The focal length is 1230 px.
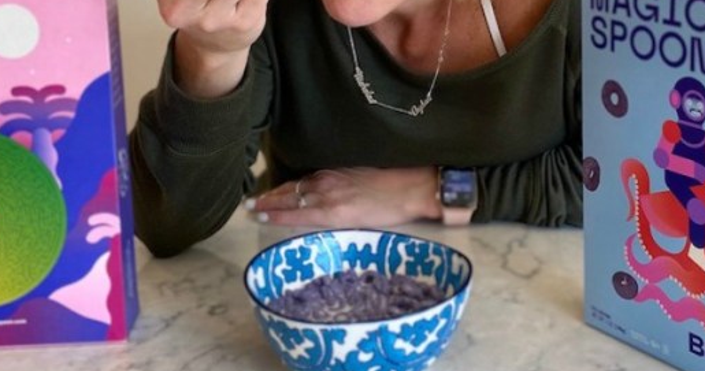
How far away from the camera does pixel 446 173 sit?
1172 millimetres

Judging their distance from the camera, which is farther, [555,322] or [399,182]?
[399,182]

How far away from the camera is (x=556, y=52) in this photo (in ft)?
4.00

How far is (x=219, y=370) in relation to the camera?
90 cm

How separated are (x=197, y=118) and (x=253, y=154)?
178mm

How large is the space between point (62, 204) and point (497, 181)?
0.43 meters

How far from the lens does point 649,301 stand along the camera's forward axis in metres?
0.87

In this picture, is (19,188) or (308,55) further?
(308,55)

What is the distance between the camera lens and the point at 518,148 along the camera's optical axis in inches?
48.5

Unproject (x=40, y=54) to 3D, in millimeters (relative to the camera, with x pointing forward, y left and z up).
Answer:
(894, 222, 94)

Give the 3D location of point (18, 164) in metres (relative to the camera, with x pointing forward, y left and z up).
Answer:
(0.91, 0.24, 0.02)

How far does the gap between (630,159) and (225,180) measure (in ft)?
1.31

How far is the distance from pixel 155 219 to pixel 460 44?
0.38m

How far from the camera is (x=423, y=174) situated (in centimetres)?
119

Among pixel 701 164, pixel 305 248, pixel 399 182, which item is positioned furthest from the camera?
pixel 399 182

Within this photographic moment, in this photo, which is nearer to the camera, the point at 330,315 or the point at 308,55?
the point at 330,315

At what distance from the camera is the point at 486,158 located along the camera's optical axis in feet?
4.05

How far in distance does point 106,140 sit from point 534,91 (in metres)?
0.49

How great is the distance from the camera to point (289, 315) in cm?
84

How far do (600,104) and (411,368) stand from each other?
0.23 metres

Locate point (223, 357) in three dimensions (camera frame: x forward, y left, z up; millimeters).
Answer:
(919, 94, -127)

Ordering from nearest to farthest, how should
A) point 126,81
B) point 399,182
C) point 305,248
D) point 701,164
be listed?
point 701,164 → point 305,248 → point 399,182 → point 126,81

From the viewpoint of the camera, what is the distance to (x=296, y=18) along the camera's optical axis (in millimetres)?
1262
